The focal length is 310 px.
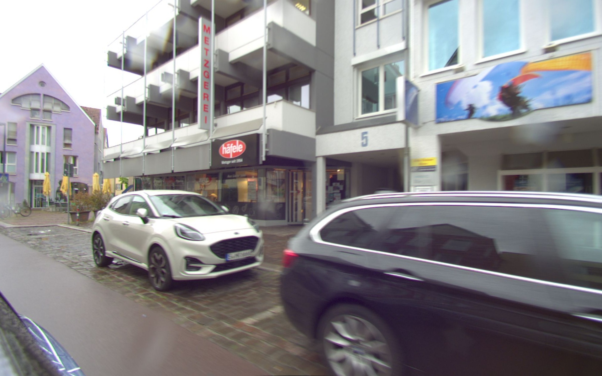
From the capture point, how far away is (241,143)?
1074cm

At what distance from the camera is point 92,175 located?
35.0 m

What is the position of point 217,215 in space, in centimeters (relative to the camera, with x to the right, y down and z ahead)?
(-133, 47, 530)

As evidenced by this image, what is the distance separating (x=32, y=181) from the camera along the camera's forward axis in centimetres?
3285

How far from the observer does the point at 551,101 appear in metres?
6.32

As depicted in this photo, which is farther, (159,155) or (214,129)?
(159,155)

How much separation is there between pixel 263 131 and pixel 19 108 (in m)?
34.9

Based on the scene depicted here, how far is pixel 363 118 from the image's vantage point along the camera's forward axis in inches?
430

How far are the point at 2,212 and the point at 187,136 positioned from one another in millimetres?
15146

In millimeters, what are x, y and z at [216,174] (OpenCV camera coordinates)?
(-4162, -632, 16249)

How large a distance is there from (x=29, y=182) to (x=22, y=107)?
24.6 feet

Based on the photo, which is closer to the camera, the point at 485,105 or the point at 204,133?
the point at 485,105

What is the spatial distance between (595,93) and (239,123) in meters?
9.32

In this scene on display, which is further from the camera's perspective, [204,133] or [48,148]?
[48,148]

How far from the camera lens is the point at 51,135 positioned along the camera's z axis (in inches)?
1301

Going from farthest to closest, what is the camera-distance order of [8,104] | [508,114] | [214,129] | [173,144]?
[8,104]
[173,144]
[214,129]
[508,114]

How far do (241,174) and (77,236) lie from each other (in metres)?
6.68

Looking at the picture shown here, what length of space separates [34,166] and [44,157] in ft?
4.23

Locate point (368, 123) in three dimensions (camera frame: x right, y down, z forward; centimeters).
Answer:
(244, -207, 1057)

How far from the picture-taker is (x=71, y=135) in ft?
112

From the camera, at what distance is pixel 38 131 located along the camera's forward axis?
32728mm

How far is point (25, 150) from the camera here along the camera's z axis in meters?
31.8

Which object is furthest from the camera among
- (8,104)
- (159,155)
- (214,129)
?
(8,104)
